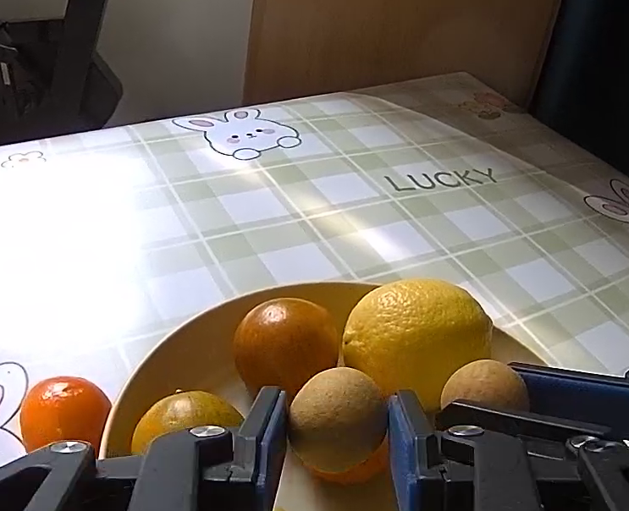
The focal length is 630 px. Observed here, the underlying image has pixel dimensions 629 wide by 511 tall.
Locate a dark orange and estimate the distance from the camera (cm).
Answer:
(285, 343), 24.2 cm

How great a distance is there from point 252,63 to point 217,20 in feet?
2.301

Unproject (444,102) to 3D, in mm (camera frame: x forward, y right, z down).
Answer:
(558, 117, -139)

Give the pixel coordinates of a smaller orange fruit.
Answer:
(178, 419)

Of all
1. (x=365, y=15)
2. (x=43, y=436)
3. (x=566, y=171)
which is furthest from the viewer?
(x=365, y=15)

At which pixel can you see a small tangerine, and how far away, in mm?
(63, 411), 208 mm

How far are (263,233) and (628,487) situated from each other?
11.53 inches

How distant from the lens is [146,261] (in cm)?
32.7

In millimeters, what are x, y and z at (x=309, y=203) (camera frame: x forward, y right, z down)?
(390, -3, -32)

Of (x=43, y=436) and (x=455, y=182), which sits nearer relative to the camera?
(x=43, y=436)

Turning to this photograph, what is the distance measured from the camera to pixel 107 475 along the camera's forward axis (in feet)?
0.317

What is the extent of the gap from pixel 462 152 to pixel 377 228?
14.0 centimetres

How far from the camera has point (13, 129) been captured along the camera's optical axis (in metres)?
0.982

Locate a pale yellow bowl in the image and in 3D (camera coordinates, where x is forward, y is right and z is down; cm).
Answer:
[185, 350], at (25.1, -5.2, 3.8)

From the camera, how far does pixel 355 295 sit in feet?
0.945

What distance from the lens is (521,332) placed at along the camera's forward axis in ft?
1.050

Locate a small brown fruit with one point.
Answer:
[335, 414]

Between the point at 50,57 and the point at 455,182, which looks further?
the point at 50,57

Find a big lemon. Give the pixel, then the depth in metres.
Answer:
[417,332], 0.234 metres

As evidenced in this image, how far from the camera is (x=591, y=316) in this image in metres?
0.337

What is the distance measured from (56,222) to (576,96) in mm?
521

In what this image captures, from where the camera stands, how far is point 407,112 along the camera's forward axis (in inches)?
20.73

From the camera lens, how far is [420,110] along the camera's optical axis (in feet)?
1.757
